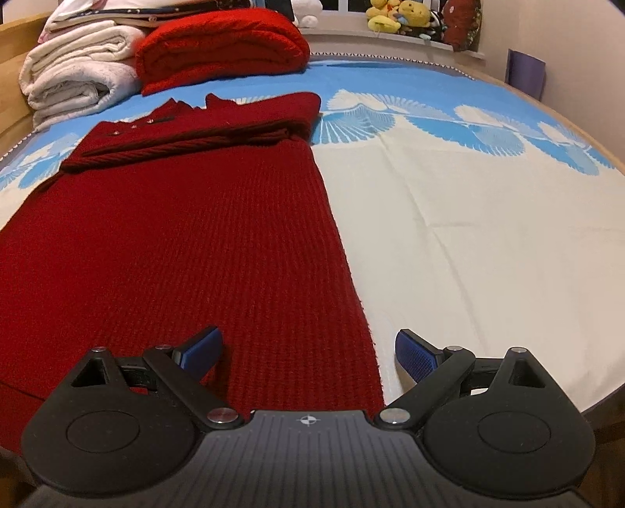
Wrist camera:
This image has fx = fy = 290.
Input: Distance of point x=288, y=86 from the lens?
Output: Looks like 65.6 centimeters.
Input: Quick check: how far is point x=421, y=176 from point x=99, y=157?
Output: That's roughly 48.0 centimeters.
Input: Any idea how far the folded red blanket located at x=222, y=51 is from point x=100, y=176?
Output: It comes to 65.6 centimeters.
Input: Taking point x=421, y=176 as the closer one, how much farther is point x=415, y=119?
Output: Approximately 15.7 centimeters.
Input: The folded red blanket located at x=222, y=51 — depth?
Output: I'd estimate 70.9 centimeters.
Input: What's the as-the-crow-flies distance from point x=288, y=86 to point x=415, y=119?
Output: 36.5 centimeters
